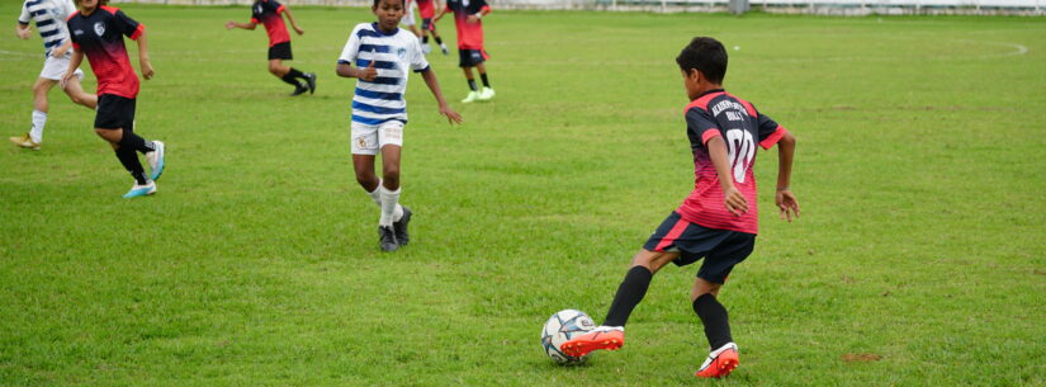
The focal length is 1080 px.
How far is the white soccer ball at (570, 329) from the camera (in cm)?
566.4
